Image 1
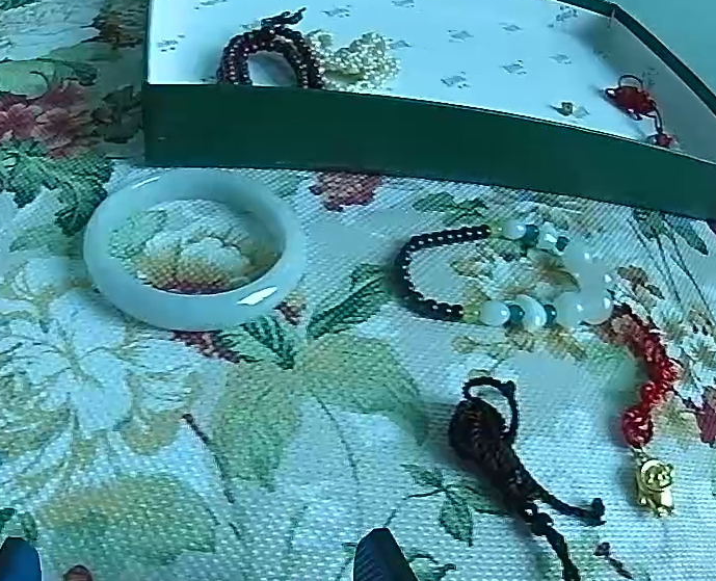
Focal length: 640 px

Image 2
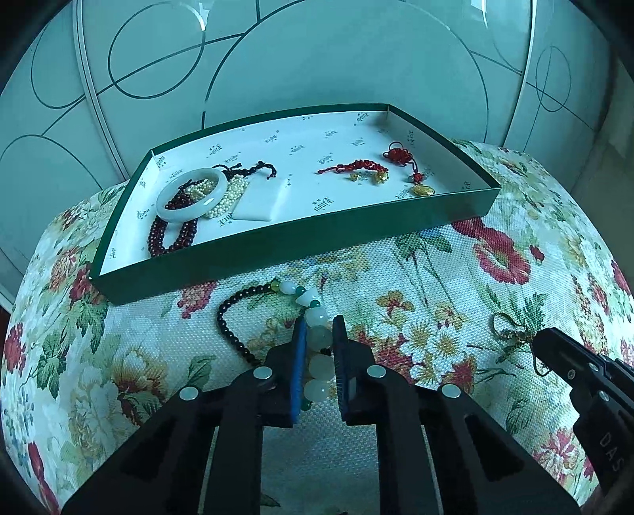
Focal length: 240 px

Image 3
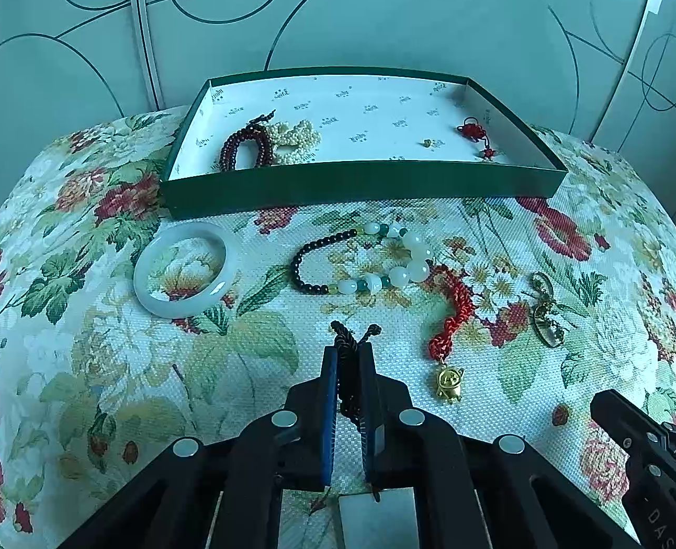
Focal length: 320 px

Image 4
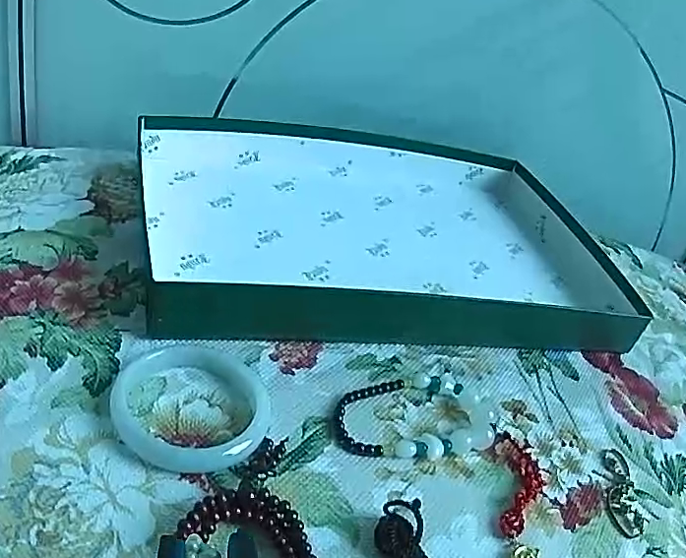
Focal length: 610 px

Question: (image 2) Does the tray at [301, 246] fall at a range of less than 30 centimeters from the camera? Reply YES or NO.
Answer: YES

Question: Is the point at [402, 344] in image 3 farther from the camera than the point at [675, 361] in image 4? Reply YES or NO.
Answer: NO

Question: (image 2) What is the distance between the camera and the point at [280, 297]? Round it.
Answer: 14 centimeters

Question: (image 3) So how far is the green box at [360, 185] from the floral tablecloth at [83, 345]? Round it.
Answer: 21 centimeters

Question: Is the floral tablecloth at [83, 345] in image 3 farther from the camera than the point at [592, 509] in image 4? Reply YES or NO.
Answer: NO

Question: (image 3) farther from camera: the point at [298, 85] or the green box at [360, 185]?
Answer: The point at [298, 85]

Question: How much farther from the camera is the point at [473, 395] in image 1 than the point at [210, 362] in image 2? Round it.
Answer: 7 centimeters

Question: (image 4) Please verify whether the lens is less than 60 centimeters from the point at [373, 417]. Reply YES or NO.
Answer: YES

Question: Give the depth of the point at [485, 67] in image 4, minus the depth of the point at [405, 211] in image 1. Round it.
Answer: 26 centimeters

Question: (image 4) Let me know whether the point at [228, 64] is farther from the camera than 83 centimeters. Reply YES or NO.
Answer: NO

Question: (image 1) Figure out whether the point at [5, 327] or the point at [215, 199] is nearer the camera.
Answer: The point at [5, 327]

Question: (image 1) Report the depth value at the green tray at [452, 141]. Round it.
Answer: 24 centimeters

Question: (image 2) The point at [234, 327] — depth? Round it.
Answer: 13 centimeters

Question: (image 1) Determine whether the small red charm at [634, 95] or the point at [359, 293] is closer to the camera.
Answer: The point at [359, 293]

